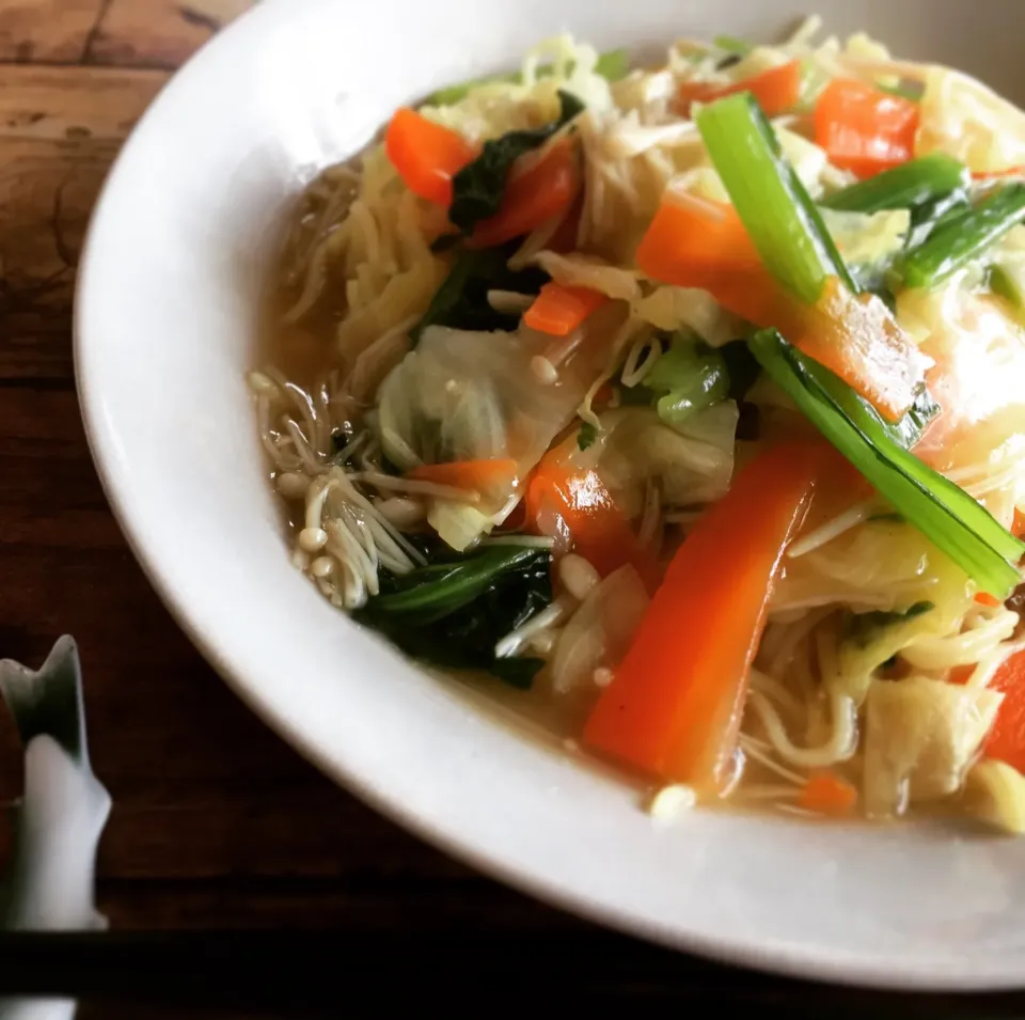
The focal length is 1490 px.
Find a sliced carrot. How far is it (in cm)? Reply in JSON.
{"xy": [706, 629], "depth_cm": 22.3}
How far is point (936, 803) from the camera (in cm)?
22.0
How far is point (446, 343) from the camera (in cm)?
25.2
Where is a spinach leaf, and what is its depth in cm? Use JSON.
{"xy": [464, 610], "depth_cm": 23.2}
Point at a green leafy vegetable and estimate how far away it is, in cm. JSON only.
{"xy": [771, 198], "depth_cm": 23.7}
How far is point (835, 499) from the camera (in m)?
0.235
